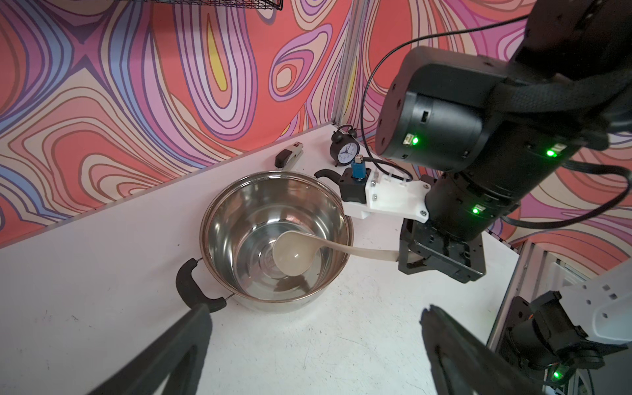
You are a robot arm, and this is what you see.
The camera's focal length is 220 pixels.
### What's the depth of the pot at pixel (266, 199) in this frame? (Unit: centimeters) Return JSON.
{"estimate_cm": 48.0}

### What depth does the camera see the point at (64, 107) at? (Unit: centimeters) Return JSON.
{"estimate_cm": 39.7}

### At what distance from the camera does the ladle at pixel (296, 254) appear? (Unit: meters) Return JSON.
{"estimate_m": 0.391}

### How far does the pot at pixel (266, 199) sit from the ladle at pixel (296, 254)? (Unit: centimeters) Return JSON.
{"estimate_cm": 14.6}

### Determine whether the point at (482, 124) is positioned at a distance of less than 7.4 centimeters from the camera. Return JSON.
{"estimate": false}

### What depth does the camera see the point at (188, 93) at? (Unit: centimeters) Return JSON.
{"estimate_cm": 52.3}

